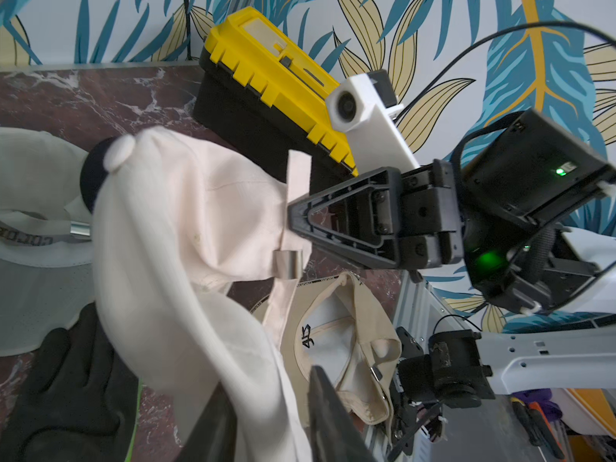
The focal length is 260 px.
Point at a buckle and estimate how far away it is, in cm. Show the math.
Pixel: (289, 269)
Edge pixels: (273, 264), (302, 264)
Size in pixels = 302 - 273 = 29 px
Actual size ≈ 1.7 cm
Depth = focal length * actual size / size in pixels = 260 * 1.7 / 29 = 15.2 cm
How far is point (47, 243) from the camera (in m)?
0.275
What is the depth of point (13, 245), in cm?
24.9
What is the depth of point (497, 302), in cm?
22.9
